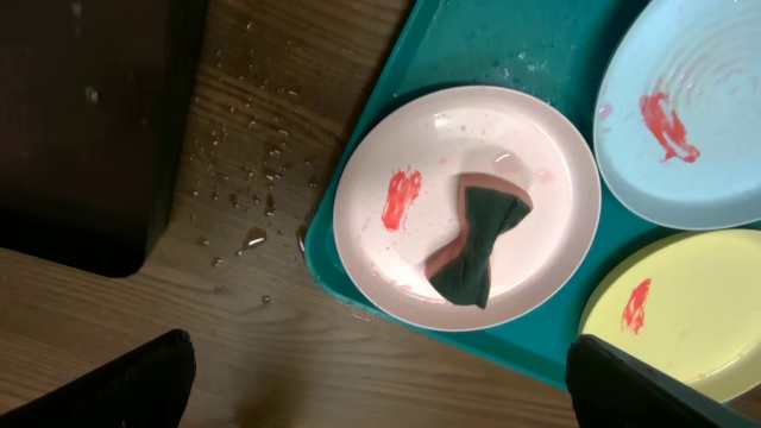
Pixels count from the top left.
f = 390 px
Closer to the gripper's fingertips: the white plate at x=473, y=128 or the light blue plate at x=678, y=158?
The white plate.
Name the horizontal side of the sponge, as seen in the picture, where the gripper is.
Left.
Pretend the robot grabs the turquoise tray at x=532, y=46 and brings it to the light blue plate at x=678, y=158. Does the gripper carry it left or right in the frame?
Right.
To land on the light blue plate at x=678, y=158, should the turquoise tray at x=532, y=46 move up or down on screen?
Down.
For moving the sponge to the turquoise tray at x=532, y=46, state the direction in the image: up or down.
Up.
